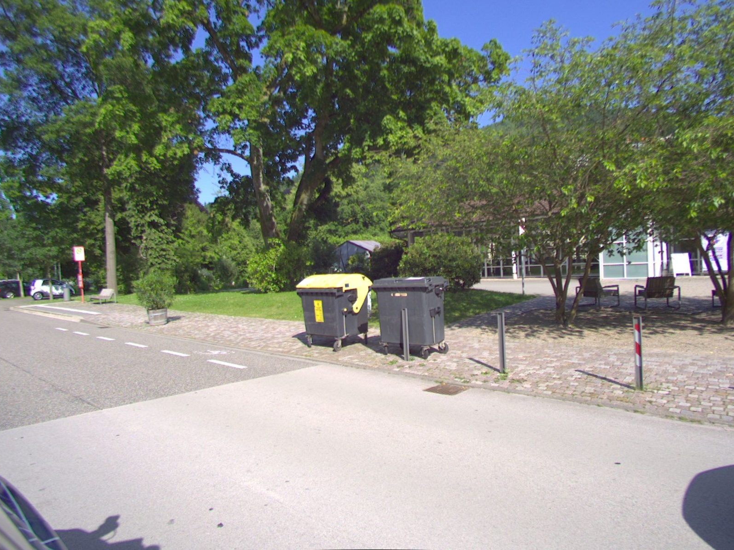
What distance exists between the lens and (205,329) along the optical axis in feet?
43.7

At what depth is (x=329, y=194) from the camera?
2757 cm

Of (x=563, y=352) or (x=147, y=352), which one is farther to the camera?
(x=147, y=352)

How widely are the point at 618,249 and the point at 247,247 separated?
2329 inches

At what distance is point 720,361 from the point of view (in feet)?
20.5

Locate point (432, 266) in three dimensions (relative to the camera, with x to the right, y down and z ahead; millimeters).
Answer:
(2137, -263, 14737)

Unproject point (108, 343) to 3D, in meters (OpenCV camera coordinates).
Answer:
(-6.40, 1.64, 11.48)

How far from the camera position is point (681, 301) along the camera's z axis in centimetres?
1077

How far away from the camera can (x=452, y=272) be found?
14.8 m

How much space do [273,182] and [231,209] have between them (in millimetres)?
3060

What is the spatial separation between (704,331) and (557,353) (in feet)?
10.0

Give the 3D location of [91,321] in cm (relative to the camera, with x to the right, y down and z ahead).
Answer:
(-1023, 166, 1719)

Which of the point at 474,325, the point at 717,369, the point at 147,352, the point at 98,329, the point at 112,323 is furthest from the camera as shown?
the point at 112,323

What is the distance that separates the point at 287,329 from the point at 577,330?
23.1ft

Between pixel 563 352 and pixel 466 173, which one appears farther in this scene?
pixel 466 173

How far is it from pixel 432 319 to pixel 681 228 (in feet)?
17.0

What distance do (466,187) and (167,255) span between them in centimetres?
5045

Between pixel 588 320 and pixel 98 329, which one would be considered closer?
pixel 588 320

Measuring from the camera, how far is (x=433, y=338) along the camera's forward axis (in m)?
7.63

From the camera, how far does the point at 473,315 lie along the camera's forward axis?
40.0 feet

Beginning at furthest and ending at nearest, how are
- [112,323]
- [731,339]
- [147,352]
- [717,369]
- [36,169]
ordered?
[36,169]
[112,323]
[147,352]
[731,339]
[717,369]

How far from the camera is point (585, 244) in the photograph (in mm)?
8769

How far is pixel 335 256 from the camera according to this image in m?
38.7
